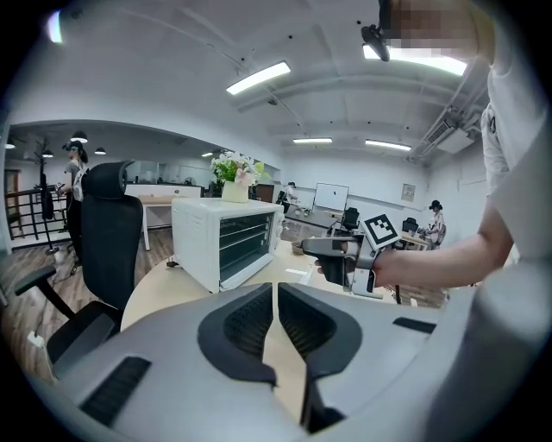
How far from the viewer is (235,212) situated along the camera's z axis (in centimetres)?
35.5

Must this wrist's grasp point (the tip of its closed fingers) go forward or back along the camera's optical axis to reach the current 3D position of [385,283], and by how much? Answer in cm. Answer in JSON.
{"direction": "forward", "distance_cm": 7.9}

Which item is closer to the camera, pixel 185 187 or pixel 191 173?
pixel 185 187

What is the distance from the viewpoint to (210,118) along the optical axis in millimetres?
2436

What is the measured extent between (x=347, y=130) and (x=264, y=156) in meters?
2.859

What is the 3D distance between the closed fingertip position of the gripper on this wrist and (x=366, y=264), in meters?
0.176

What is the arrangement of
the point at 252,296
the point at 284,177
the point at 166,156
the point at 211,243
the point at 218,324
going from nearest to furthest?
the point at 218,324 → the point at 252,296 → the point at 211,243 → the point at 166,156 → the point at 284,177

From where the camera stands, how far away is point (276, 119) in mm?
3410

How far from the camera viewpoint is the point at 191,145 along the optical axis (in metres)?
3.168

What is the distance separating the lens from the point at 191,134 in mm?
2261

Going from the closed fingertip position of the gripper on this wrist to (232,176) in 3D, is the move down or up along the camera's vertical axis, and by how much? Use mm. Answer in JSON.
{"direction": "up", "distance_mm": 210}

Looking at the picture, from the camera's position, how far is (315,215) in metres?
2.454

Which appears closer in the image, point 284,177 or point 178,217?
point 178,217

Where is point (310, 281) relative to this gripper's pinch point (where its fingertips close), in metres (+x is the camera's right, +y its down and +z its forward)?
(0.131, 0.201, 0.396)

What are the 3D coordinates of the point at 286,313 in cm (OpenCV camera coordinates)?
(0.8, 7.5, 9.2)

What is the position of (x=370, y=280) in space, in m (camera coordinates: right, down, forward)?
(0.175, 0.111, 0.201)

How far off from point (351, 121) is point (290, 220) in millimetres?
3308

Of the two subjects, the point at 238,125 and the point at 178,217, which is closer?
the point at 178,217

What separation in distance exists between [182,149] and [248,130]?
2.073 m

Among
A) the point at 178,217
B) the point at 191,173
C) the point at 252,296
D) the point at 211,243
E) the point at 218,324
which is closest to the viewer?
the point at 218,324

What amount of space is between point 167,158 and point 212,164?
3985mm

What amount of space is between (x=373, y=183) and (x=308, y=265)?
461.7cm

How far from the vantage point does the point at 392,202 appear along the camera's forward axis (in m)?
3.441

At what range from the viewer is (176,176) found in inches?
122.77

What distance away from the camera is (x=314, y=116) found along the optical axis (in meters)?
2.981

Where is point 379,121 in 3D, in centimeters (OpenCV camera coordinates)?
(258.9, -251.5, 225.7)

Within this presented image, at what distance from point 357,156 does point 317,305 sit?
17.243 ft
